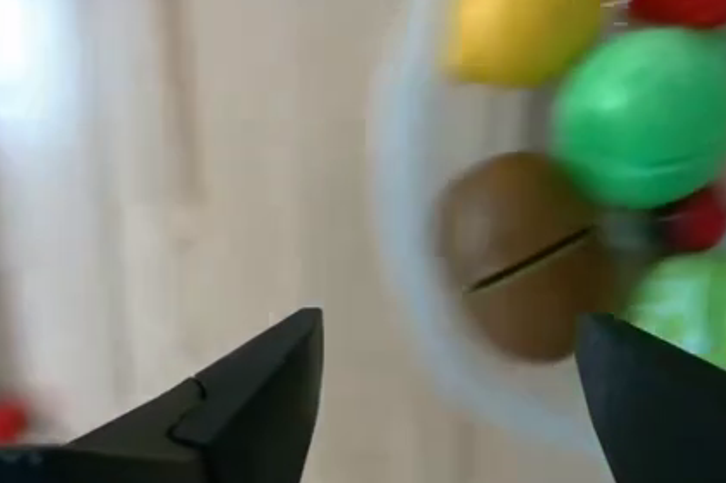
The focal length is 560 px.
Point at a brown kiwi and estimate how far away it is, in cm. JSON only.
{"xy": [523, 254], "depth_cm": 16.4}
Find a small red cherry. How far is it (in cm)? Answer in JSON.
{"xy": [695, 218], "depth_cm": 16.7}
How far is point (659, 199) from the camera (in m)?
0.16
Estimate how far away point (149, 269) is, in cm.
24.2
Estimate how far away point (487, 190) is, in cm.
17.1
